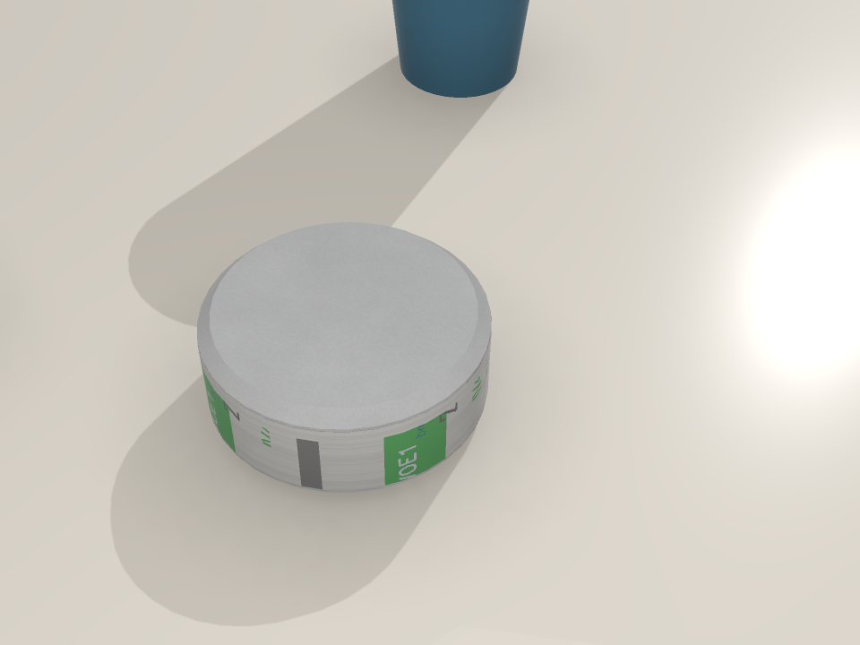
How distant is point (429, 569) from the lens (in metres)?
0.32

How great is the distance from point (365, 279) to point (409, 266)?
14mm

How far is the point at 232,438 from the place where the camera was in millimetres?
340

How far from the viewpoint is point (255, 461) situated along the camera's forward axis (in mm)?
337

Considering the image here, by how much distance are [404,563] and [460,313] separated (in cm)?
7.2

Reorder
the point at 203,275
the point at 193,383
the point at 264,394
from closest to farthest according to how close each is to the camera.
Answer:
the point at 264,394, the point at 193,383, the point at 203,275

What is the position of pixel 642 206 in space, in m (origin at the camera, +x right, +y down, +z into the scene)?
(0.077, -0.042, 0.433)

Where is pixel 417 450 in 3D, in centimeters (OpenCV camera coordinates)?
(-0.3, 3.5, 33.1)

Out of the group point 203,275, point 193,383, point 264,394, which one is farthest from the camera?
point 203,275

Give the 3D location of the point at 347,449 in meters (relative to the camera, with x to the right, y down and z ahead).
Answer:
(-0.022, 0.034, 0.322)

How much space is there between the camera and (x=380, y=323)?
1.112 feet

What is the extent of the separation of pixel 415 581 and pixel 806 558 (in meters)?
0.11

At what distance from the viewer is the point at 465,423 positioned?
1.122 feet

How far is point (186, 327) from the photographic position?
0.39 meters

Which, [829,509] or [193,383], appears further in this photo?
[193,383]

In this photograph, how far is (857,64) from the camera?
50.3 cm

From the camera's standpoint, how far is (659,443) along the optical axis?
354mm

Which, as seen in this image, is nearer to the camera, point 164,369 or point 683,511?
point 683,511

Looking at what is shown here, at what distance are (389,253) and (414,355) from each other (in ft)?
0.14

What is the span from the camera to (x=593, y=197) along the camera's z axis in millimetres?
437

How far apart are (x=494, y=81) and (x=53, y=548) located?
0.843 feet

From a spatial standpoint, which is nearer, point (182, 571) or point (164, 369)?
point (182, 571)

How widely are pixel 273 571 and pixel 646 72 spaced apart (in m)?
0.28
